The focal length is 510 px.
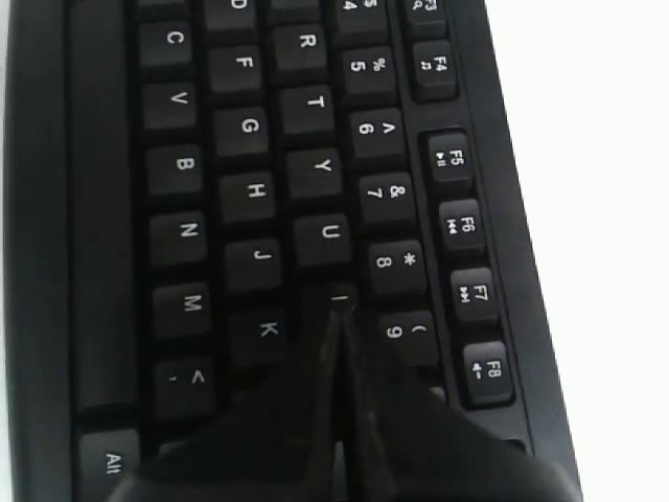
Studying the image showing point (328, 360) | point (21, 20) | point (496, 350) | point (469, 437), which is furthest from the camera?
point (21, 20)

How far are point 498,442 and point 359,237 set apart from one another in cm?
8.2

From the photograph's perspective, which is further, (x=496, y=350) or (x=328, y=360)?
(x=496, y=350)

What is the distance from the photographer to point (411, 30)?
6.03 inches

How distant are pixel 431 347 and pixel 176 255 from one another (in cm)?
7.1

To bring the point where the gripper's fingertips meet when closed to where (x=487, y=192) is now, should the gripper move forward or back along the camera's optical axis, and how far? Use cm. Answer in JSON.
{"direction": "forward", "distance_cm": 2.6}

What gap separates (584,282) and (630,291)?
0.01 meters

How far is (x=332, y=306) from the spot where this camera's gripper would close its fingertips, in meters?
0.02

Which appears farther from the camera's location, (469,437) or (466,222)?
(466,222)

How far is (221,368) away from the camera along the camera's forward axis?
132mm

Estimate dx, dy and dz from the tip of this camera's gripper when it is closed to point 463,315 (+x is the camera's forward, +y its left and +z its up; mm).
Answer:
(16, -33, 11)

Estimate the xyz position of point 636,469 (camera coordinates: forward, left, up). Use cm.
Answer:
(15.0, -8.8, -6.9)

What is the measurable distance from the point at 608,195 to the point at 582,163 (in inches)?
0.50

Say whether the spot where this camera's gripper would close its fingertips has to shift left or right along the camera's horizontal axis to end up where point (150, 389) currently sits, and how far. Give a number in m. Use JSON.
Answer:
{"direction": "left", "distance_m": 0.048}

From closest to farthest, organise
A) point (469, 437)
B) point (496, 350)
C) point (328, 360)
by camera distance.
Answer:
1. point (469, 437)
2. point (328, 360)
3. point (496, 350)

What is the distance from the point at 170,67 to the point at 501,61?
106mm

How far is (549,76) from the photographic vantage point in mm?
172

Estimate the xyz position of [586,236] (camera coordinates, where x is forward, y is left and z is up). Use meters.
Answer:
(0.163, -0.079, -0.002)

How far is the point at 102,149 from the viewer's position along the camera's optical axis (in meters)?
0.14

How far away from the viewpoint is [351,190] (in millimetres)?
144

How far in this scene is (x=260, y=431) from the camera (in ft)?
0.22

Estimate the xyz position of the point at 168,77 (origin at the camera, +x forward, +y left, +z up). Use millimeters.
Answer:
(149, 47, 44)

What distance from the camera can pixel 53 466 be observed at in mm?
127

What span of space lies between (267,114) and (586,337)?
0.12 m

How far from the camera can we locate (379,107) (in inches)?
5.95

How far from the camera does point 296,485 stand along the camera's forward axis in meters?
0.05

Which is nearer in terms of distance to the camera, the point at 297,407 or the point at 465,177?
the point at 297,407
